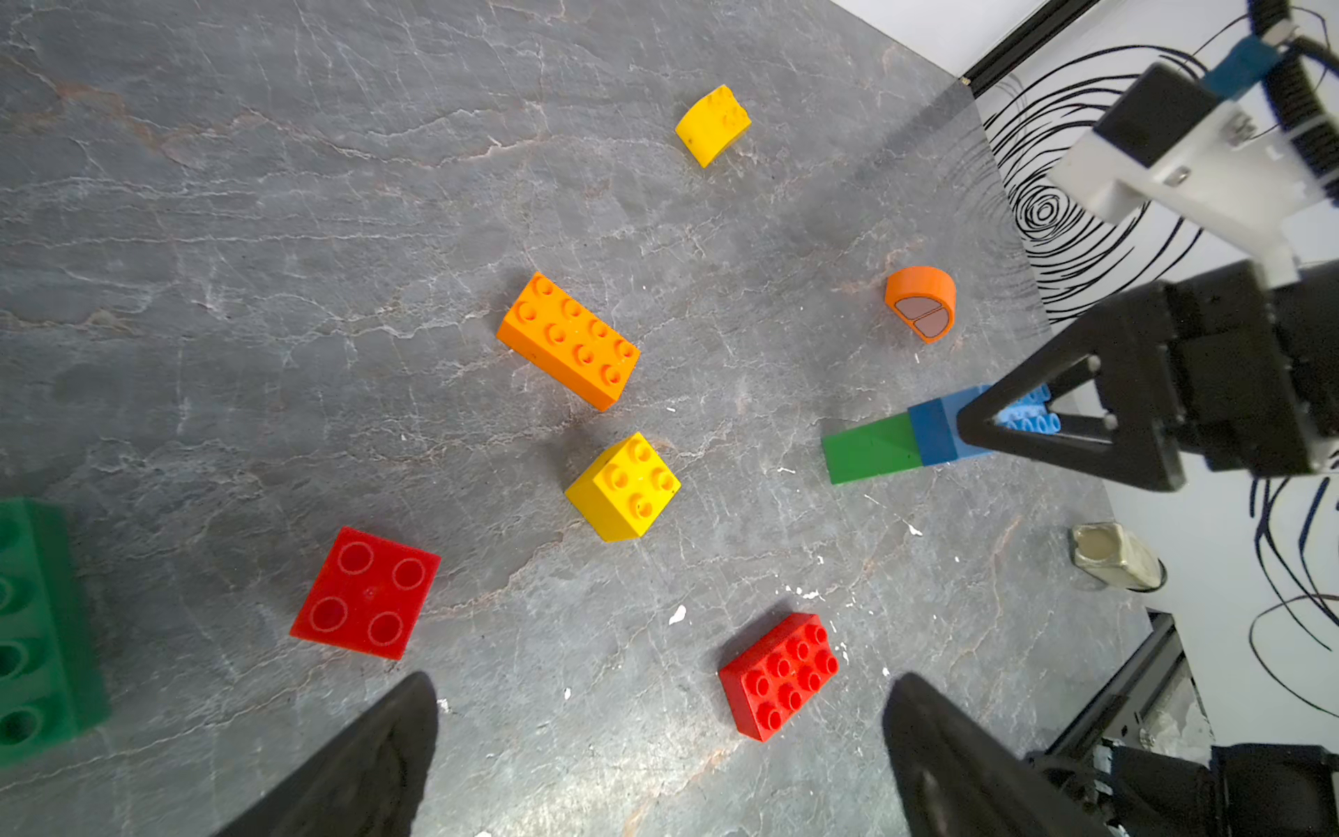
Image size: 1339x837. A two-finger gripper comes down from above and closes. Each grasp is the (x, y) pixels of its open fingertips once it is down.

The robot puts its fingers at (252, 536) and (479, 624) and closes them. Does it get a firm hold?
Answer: Yes

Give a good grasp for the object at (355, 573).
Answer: [[287, 567], [446, 611]]

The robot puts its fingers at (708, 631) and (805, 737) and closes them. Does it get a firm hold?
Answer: Yes

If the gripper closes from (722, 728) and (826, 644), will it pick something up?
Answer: Yes

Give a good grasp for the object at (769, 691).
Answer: [[748, 612], [805, 715]]

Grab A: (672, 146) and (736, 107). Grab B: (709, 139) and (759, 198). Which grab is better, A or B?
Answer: A

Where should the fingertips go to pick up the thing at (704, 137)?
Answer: [[686, 98], [735, 163]]

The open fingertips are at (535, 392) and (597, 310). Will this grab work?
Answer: Yes

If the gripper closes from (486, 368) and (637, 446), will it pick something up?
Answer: No

